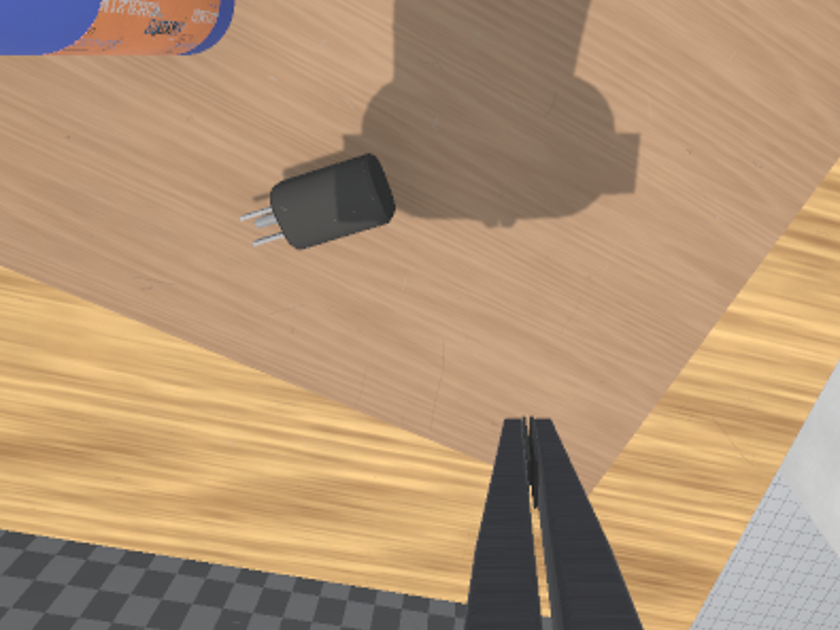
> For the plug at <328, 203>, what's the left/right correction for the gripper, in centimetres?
Roughly 8.0 cm to the left for the plug at <328, 203>.
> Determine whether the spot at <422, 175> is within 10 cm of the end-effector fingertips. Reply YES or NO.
NO
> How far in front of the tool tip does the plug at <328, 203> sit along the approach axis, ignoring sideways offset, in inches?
About 4.5 in along the axis.
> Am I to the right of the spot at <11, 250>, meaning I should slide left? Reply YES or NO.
YES
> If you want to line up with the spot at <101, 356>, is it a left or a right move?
Left.
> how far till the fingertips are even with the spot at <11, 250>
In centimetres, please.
14.7 cm in the pointing direction.
